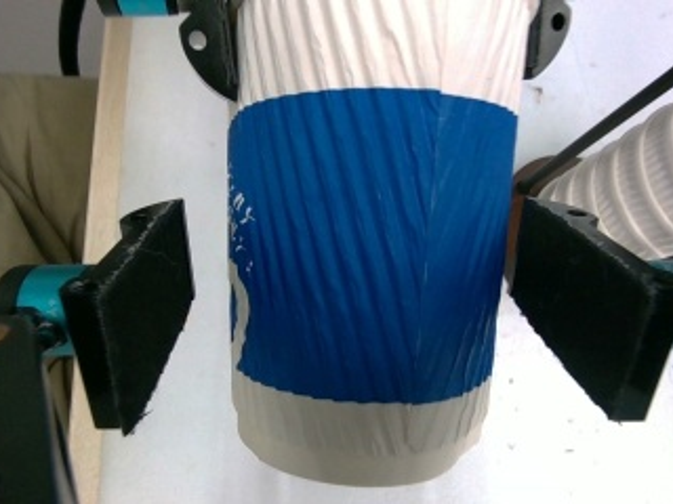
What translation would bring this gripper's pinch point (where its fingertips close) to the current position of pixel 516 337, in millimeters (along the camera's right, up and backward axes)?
(93, -40, -138)

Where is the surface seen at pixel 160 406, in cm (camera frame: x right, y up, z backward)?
(-7.8, -6.9, -19.9)

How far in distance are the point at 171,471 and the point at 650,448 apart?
0.805 ft

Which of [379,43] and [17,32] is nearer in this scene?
[379,43]

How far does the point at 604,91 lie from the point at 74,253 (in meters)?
0.390

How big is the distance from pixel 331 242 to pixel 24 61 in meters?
1.094

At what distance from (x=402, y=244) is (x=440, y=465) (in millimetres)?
55

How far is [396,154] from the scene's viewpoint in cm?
7.5

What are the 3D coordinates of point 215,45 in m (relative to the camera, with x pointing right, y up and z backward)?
(-0.022, 0.038, -0.083)

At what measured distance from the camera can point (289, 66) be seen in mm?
76

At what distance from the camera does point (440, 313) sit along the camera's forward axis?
0.082 meters

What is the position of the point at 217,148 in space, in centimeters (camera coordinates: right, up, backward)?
(-6.4, 5.6, -24.3)

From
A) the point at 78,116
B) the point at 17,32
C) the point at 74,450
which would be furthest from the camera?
the point at 17,32

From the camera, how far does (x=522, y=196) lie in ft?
0.865

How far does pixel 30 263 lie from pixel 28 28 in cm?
90.5

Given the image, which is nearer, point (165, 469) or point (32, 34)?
point (165, 469)

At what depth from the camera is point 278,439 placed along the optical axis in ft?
0.324

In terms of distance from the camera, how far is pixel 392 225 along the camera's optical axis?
0.248 ft

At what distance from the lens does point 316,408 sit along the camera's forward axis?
9.4 cm

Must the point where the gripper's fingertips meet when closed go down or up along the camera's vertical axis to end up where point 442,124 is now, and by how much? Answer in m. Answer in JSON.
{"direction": "up", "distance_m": 0.027}

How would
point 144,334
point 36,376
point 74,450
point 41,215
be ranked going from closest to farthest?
point 36,376, point 144,334, point 74,450, point 41,215

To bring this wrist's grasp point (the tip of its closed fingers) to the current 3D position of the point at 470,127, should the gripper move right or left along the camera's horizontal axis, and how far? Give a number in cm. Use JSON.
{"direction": "right", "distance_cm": 1.9}

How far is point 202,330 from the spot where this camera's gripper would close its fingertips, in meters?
0.125

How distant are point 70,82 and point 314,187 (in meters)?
0.344

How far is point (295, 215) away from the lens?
79mm

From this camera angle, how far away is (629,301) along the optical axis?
6.5 cm

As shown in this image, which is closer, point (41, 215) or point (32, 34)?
point (41, 215)
